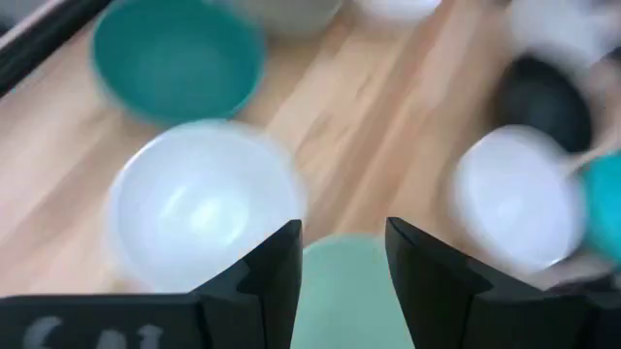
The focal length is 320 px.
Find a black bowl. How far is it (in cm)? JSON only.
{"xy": [538, 101], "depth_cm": 44.8}
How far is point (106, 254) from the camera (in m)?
0.291
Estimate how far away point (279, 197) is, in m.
0.293
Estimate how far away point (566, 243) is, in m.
0.341
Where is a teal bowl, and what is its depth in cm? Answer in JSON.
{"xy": [179, 51], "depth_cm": 34.0}
